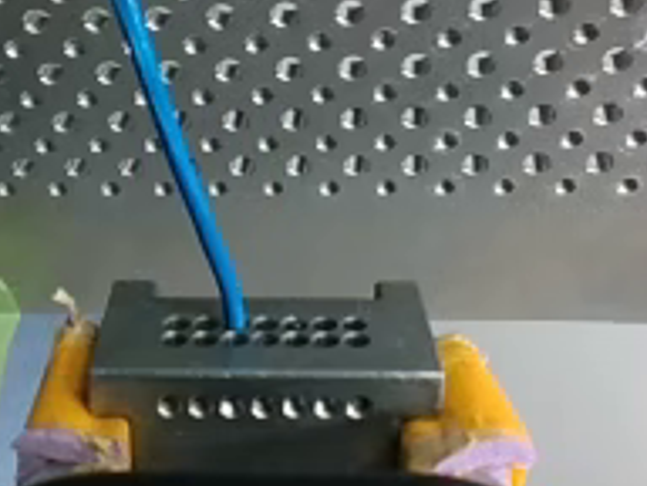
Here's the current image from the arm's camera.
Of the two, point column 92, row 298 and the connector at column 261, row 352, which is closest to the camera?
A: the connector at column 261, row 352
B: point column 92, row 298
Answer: A: the connector at column 261, row 352
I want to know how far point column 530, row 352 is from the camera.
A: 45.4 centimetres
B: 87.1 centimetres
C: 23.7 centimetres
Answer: A: 45.4 centimetres
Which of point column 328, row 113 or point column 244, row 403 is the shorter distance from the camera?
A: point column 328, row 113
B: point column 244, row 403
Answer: B: point column 244, row 403
